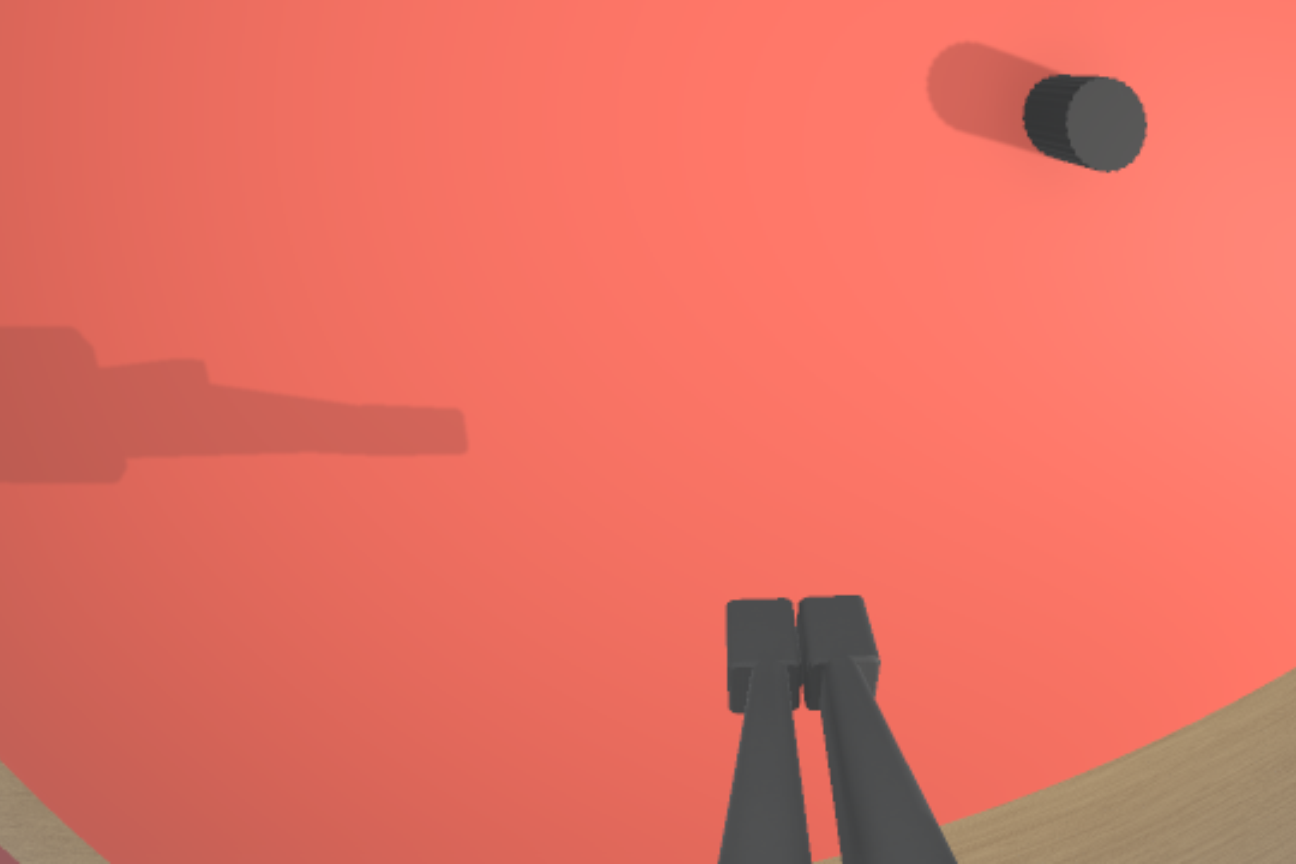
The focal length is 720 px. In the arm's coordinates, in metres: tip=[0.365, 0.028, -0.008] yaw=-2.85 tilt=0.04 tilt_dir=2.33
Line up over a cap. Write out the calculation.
Cap: at (1086, 121)
Where the gripper would land: (763, 440)
Gap right in the picture ~ 0.057 m
Gap up in the picture ~ 0.072 m
Picture right, in the arm's axes = (cos(yaw), sin(yaw)) = (cos(-2.85), sin(-2.85)) = (-0.958, -0.287)
Picture up, in the arm's axes = (-sin(yaw), cos(yaw)) = (0.287, -0.958)
Move = gap right * picture right + gap up * picture up = 0.057 * (-0.958, -0.287) + 0.072 * (0.287, -0.958) = (-0.034, -0.085) m
New position = tip + move = (0.365, 0.028) + (-0.034, -0.085) = (0.331, -0.057) m
Distance to move = sqrt((-0.034)**2 + (-0.085)**2) = 0.092 m
Lined up already (within 0.02 m)? 0.092 >= 0.02, so no
